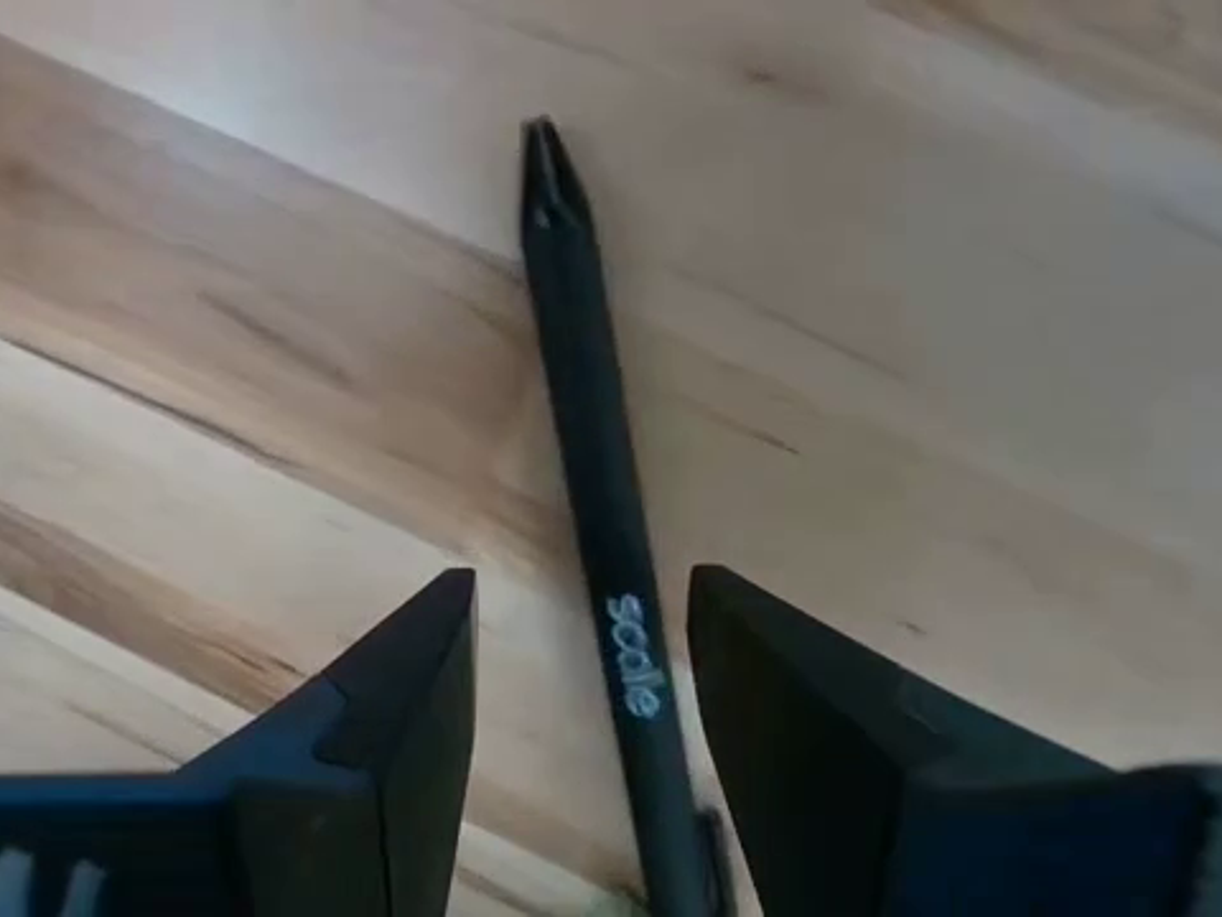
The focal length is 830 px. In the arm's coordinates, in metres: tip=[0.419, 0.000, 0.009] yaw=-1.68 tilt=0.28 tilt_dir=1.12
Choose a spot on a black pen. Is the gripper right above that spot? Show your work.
Black pen: at (596, 551)
Where the gripper would land: (599, 585)
Gap right in the picture ≈ -0.001 m
Gap up in the picture ≈ 0.005 m
Picture right, in the arm's axes = (cos(yaw), sin(yaw)) = (cos(-1.68), sin(-1.68)) = (-0.109, -0.994)
Picture up, in the arm's axes = (-sin(yaw), cos(yaw)) = (0.994, -0.109)
Move = gap right × picture right + gap up × picture up = -0.001 × (-0.109, -0.994) + 0.005 × (0.994, -0.109) = (0.005, 0.000) m
Goal = tip + move = (0.419, 0.000) + (0.005, 0.000) = (0.424, 0.000) m
Distance to move = √(0.005² + 0.000²) = 0.005 m
Lined up (within 0.02 m)? 0.005 < 0.02, so yes
